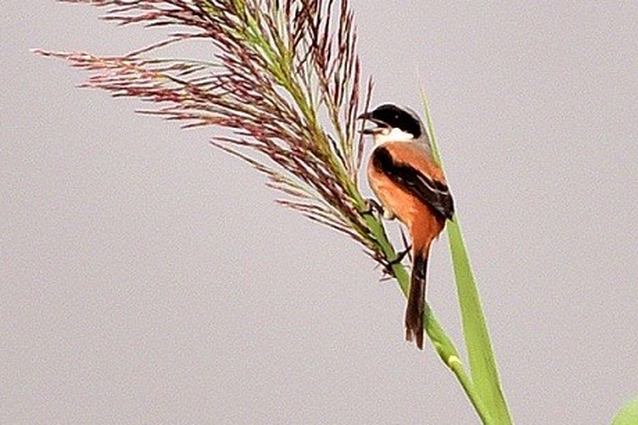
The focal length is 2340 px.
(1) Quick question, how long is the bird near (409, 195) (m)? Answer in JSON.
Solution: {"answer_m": 0.23}
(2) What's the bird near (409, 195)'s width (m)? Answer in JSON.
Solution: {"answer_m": 0.07}
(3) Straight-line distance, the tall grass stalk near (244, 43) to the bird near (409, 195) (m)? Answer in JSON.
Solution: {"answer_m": 0.27}
